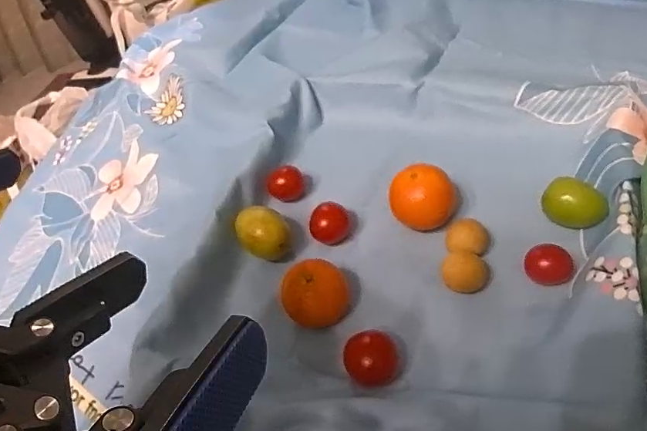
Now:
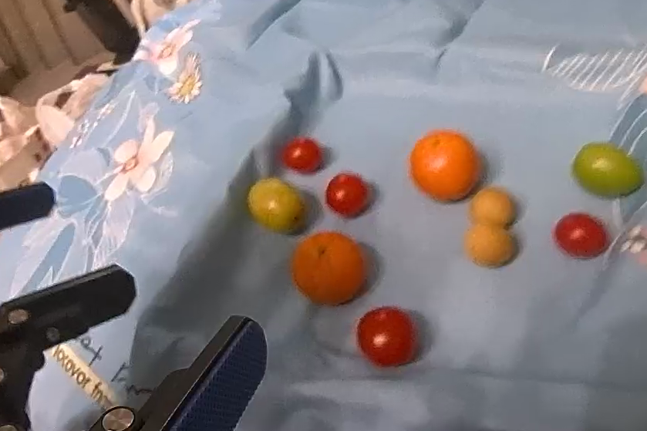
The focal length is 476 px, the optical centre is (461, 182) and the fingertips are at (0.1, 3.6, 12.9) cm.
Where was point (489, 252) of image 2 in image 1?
[463, 279]
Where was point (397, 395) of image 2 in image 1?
[381, 413]
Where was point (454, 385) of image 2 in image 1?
[433, 404]
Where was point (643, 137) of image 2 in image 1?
[608, 172]
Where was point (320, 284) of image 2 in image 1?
[306, 309]
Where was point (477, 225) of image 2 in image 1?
[452, 254]
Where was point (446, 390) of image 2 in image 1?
[426, 408]
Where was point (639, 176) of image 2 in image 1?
[604, 209]
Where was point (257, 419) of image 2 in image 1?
out of view
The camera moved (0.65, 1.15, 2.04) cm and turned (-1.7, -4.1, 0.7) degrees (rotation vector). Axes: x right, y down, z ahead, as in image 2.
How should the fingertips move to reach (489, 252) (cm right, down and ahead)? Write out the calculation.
Match in image 1: (463, 279)
Lens distortion: too large to triangulate
Depth by eye ~ 26.1 cm
Right of the camera = (x - centre x) * depth / focal length = (489 - 461) * 26.1 / 476 = 1.5 cm
Down from the camera = (y - centre y) * depth / focal length = (252 - 182) * 26.1 / 476 = 3.8 cm
Offset = (right, down, depth) - fingertips = (1.5, 3.8, 26.1) - (0.1, 3.6, 12.9) = (1.4, 0.2, 13.2) cm
Would the fingertips close on that exact spot? no
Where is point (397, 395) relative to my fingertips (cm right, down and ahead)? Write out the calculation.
Match in image 1: (381, 413)
Lens distortion: too large to triangulate
Depth by eye ~ 19.3 cm
Right of the camera ~ -2.8 cm
Down from the camera ~ 9.4 cm
Offset = (right, down, depth) - fingertips = (-2.8, 9.4, 19.3) - (0.1, 3.6, 12.9) = (-2.9, 5.8, 6.4) cm
Would the fingertips close on that exact spot? no
